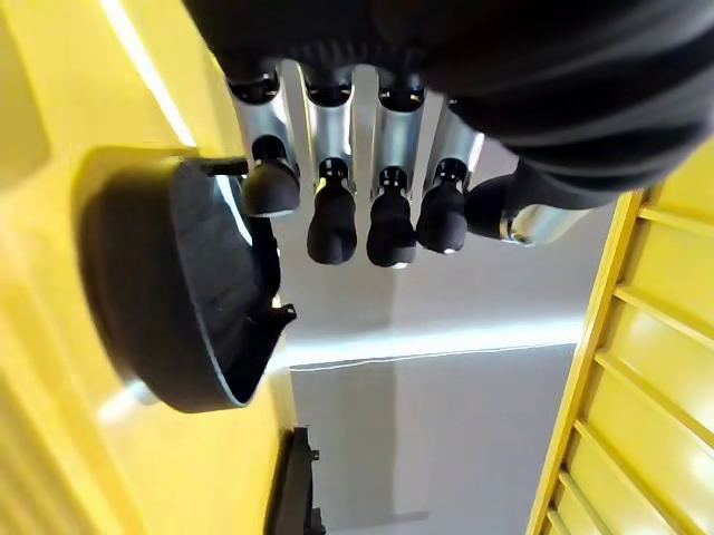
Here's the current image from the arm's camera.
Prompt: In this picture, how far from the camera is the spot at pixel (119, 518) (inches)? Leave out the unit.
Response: 7

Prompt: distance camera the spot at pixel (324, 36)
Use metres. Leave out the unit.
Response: 0.07

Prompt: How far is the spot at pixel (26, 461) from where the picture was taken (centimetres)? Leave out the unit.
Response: 13

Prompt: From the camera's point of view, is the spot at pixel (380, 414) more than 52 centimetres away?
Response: Yep.

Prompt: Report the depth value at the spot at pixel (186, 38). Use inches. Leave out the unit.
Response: 13

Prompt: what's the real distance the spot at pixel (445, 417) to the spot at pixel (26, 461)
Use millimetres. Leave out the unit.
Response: 1152

